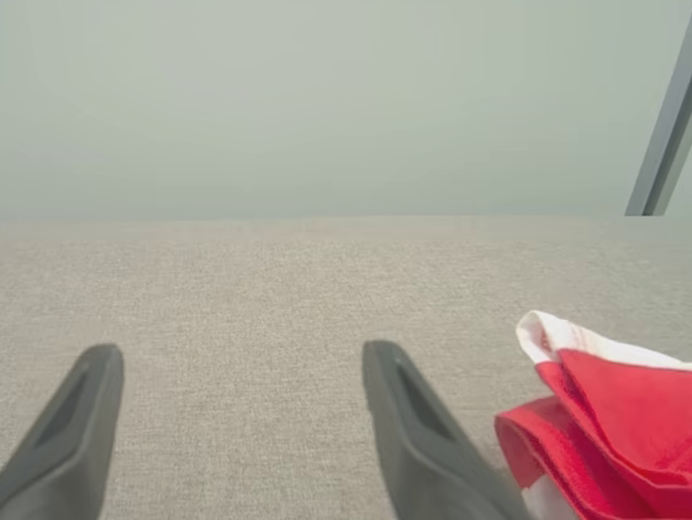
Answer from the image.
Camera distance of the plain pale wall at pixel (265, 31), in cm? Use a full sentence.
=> The range from the camera to the plain pale wall at pixel (265, 31) is 74.1 centimetres.
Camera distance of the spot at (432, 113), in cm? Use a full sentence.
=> The range from the camera to the spot at (432, 113) is 82.8 centimetres.
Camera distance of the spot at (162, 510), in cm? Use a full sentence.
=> The range from the camera to the spot at (162, 510) is 21.9 centimetres.
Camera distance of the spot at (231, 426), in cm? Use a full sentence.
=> The range from the camera to the spot at (231, 426) is 26.1 centimetres.
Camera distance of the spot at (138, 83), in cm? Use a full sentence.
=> The range from the camera to the spot at (138, 83) is 73.6 centimetres.
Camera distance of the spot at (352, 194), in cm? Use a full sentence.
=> The range from the camera to the spot at (352, 194) is 85.9 centimetres.
